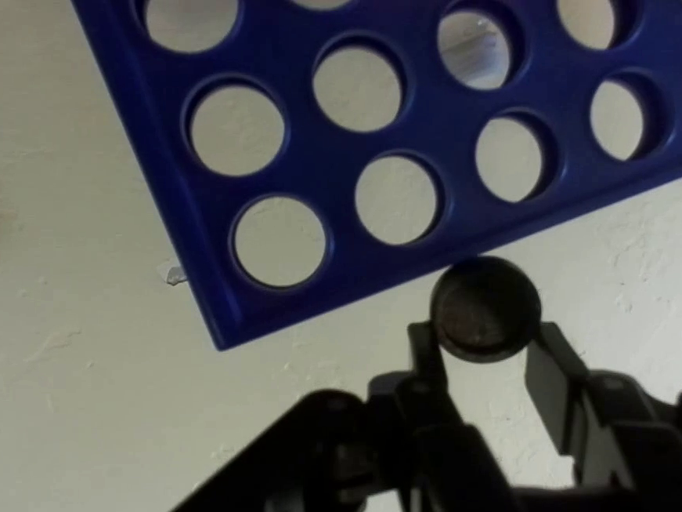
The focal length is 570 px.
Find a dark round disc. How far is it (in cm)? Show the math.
Position in the image: (485, 296)
Edge pixels: (470, 259), (501, 360)
Apparent size = √((501 - 470)² + (360 - 259)²) = 106 px
Physical size ≈ 3.1 cm
Depth = focal length × physical size / apparent size = 570 × 3.1 / 106 = 16.7 cm
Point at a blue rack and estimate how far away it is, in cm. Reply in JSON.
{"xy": [269, 56], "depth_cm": 14.9}
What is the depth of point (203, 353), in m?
0.302
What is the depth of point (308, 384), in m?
0.315
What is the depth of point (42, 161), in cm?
28.0
